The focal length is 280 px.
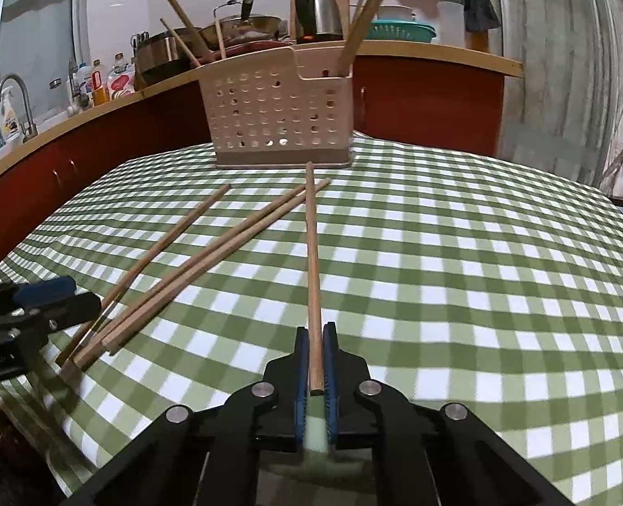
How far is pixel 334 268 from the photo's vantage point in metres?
0.171

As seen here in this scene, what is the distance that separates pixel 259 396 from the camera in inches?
2.83

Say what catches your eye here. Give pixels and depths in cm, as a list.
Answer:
- holder [282, 111]: 27.8 cm

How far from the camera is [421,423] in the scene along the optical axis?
2.44 inches

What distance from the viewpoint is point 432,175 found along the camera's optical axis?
0.280 m

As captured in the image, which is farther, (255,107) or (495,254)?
(255,107)

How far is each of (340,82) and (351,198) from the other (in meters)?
0.128

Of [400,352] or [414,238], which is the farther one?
[414,238]

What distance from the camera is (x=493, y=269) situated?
0.156 metres

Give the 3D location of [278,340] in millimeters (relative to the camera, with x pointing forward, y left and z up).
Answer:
(132, 16, -43)

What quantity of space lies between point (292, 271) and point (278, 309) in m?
0.032

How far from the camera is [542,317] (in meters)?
0.119

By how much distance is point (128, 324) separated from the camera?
0.437ft

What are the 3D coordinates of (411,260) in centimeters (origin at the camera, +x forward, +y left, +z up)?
(17.1, -6.5, -0.4)

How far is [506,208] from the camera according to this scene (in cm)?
21.8

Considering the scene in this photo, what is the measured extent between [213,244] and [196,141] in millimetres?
772

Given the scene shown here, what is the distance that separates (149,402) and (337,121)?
0.295 metres

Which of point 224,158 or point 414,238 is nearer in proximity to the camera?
point 414,238
